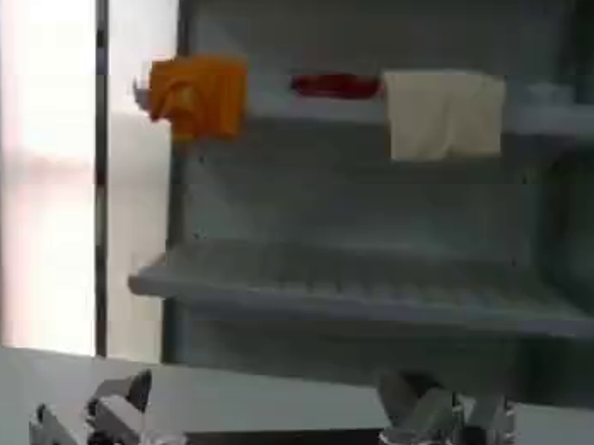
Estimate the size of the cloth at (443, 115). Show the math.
Actual size: about 19.3 cm
Edge pixels: (388, 115), (500, 115)
Apparent size = 500 - 388 = 112 px
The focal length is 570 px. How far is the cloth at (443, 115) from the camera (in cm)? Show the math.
Distance = focal length * actual size / apparent size = 570 * 19.3 / 112 = 98.2 cm
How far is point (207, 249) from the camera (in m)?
1.377
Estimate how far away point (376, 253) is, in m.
1.437
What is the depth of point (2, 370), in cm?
54.7
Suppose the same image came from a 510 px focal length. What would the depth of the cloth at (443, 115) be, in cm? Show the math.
Distance = focal length * actual size / apparent size = 510 * 19.3 / 112 = 87.9 cm
